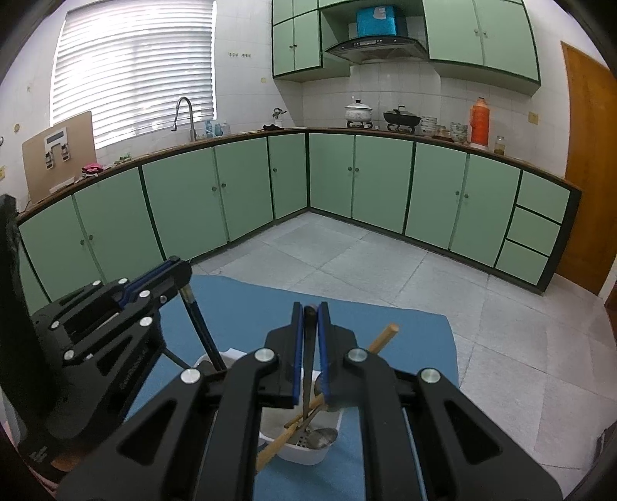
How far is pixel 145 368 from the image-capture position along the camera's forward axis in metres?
0.07

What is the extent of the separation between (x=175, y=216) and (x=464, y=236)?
1.83 metres

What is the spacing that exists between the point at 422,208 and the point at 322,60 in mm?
1459

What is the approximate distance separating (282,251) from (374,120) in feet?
4.78

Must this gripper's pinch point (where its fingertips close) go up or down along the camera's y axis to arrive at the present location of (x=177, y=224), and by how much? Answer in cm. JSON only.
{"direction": "up", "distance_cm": 21.4}

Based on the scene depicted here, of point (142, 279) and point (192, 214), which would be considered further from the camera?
point (192, 214)

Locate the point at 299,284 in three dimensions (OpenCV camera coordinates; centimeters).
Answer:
(-5.6, 17.1, 128.8)

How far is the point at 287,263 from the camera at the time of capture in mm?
1465

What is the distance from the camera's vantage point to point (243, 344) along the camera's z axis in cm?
36.4

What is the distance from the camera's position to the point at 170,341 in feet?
1.17

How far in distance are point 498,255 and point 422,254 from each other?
55.7 cm

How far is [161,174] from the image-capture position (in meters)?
1.09

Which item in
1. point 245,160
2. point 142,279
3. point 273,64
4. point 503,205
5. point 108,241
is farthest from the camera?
point 273,64

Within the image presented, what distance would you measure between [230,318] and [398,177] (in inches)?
57.27

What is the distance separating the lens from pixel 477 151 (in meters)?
1.03

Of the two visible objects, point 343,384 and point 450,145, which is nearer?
point 343,384

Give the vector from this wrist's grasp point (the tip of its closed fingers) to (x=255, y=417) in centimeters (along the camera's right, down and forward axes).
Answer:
(-1.7, 1.2, -7.3)

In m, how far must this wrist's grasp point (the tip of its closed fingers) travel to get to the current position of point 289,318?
0.30

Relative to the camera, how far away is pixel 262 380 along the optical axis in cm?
7.0

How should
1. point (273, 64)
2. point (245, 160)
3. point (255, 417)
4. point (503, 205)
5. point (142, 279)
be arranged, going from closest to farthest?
1. point (255, 417)
2. point (142, 279)
3. point (503, 205)
4. point (245, 160)
5. point (273, 64)

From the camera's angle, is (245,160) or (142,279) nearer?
(142,279)

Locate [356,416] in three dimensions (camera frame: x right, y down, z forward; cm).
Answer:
(6.1, 21.6, 25.5)

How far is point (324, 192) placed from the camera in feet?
6.53

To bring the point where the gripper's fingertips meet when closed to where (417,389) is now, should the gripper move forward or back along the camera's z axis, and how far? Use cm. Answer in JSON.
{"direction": "back", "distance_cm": 6.5}

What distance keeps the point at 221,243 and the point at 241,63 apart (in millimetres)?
1664

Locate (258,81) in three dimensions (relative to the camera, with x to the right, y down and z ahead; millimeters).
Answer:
(-492, -1646, 1790)

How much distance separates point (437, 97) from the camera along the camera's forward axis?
1.40 metres
